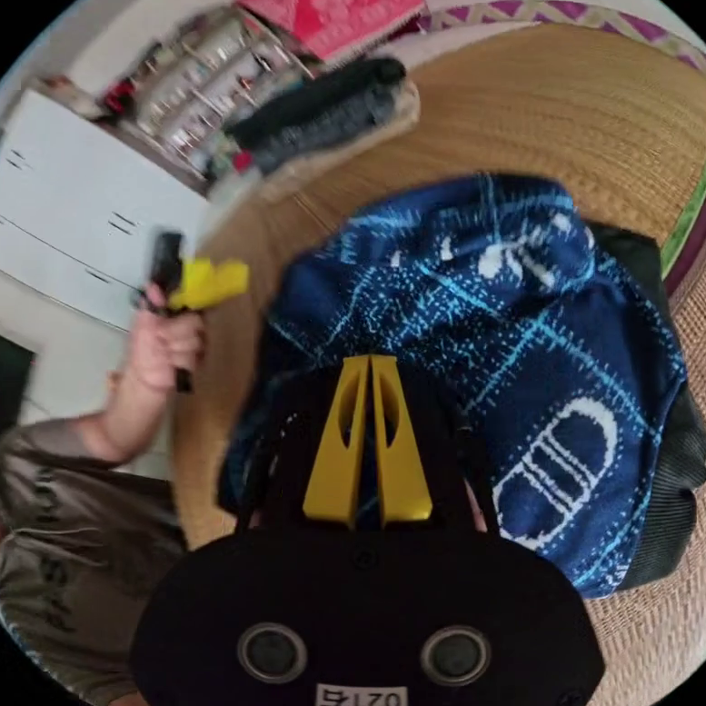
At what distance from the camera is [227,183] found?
188.1 centimetres

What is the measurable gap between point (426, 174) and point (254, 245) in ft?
1.70

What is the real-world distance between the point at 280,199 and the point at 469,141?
1.985 ft

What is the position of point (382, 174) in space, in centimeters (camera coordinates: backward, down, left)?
(-44.8, -36.4, -5.4)

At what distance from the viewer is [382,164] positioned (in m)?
0.47

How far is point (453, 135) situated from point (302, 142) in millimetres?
408

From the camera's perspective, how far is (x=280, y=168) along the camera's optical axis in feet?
2.12

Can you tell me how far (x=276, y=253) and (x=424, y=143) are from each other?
407 mm

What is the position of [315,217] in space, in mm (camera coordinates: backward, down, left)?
(-527, -301, 87)

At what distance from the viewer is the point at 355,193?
475 mm

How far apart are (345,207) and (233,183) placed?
178.0 centimetres

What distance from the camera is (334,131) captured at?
1.667 feet

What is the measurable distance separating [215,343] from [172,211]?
2.06 m

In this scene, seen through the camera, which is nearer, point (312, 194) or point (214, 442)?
point (214, 442)

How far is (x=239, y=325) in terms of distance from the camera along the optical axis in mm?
516

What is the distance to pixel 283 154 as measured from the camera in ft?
1.97

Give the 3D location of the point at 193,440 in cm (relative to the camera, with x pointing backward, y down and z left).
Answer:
(-47.1, 18.1, 34.2)

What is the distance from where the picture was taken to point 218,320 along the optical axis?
1.969ft

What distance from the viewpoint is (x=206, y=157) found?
1920 millimetres
